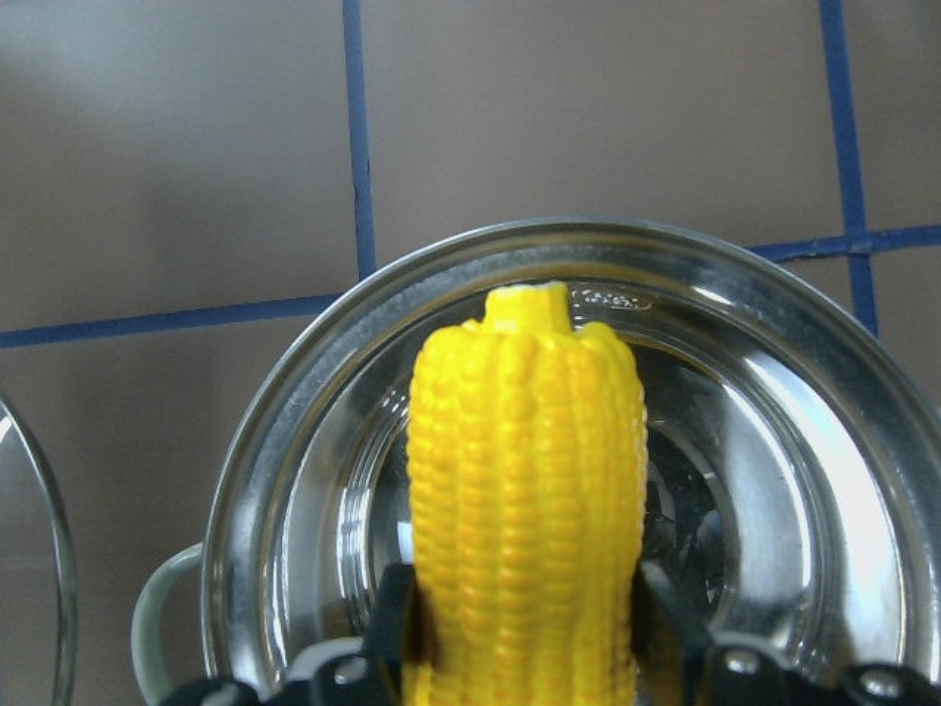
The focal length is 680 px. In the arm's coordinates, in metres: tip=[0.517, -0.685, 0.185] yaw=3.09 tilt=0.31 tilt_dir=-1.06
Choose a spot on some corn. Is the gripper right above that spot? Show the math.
Corn: at (527, 434)
Going straight down, the gripper lands at: (524, 601)
Offset right in the picture ≈ 0.006 m
Offset up in the picture ≈ 0.037 m
Picture right, in the arm's axes = (cos(yaw), sin(yaw)) = (cos(3.09), sin(3.09)) = (-0.999, 0.052)
Picture up, in the arm's axes = (-sin(yaw), cos(yaw)) = (-0.052, -0.999)
Move = offset right × picture right + offset up × picture up = 0.006 × (-0.999, 0.052) + 0.037 × (-0.052, -0.999) = (-0.008, -0.037) m
Goal = tip + move = (0.517, -0.685) + (-0.008, -0.037) = (0.509, -0.722) m
Length of the move = √((-0.008)² + (-0.037)²) = 0.038 m
Lined up (within 0.02 m)? 0.038 ≥ 0.02, so no
